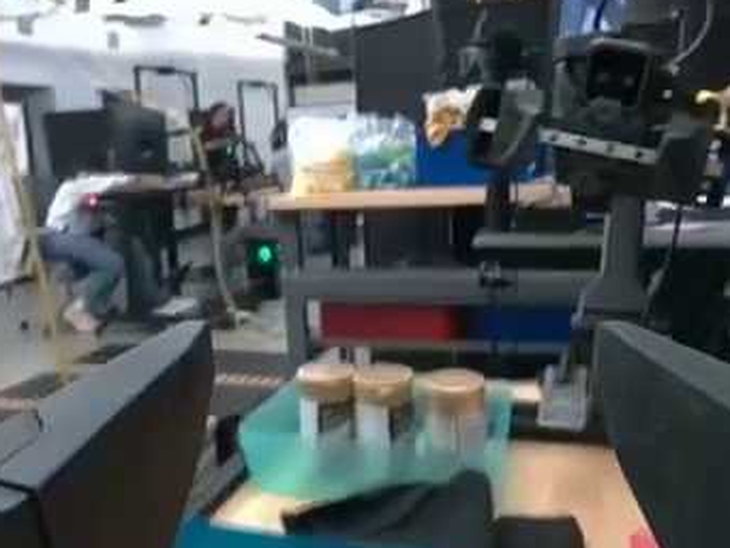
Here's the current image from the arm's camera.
- Let me know the depth of pixel column 429, row 255. (in cm) Roughly is fine. Don't use digits.
- Two hundred fifty-four centimetres.
- Let me know the depth of pixel column 701, row 123. (in cm) Roughly is fine. Don't use digits.
- Forty-eight centimetres.
- Let me know the depth of pixel column 238, row 251. (in cm) Roughly is fine. Don't use digits.
- Five hundred one centimetres.
- Let me know the depth of pixel column 264, row 227. (in cm) Roughly is fine. Don't use digits.
- Five hundred four centimetres.
- Let me know the depth of pixel column 711, row 512. (in cm) Roughly is fine. Don't use digits.
- Eight centimetres.
- Let me know the depth of pixel column 234, row 356. (in cm) Roughly is fine. Don't use digits.
- Three hundred ninety centimetres.
- Depth reading at pixel column 397, row 442, in cm? Roughly is fine. Don't use digits.
- Sixty-seven centimetres.
- Quick check: how far is pixel column 429, row 255 from pixel column 711, row 512, in cm? Roughly is fine. Don't use digits.
- Two hundred forty-seven centimetres.
